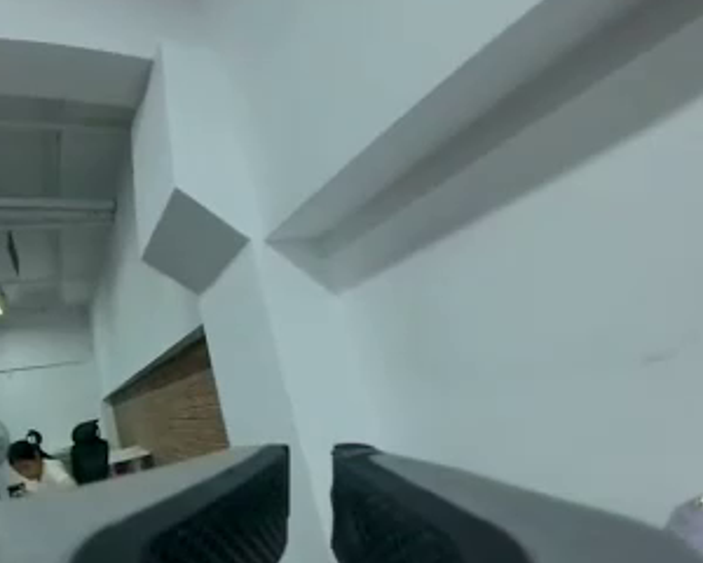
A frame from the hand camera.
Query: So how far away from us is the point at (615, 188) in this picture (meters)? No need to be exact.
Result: 0.44 m
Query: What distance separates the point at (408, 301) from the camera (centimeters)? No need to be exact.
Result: 73 cm
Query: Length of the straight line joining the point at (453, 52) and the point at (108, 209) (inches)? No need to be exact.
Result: 127 in
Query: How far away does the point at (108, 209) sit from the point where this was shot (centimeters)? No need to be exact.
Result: 267 cm
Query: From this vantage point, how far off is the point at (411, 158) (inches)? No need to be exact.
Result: 25 in
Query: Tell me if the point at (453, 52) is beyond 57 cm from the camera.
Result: No
